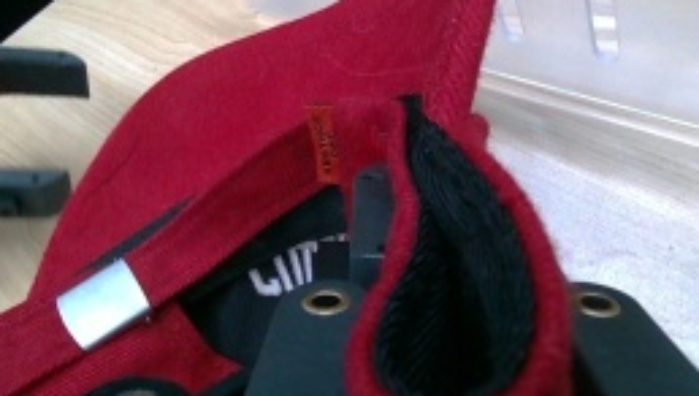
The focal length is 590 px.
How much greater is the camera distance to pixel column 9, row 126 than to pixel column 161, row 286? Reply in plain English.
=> Looks like 18.3 cm.
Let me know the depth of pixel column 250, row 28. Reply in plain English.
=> Looks like 35.7 cm.
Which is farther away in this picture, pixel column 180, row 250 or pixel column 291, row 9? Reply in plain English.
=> pixel column 291, row 9
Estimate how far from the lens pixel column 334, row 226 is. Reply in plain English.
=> It's 20.0 cm away.
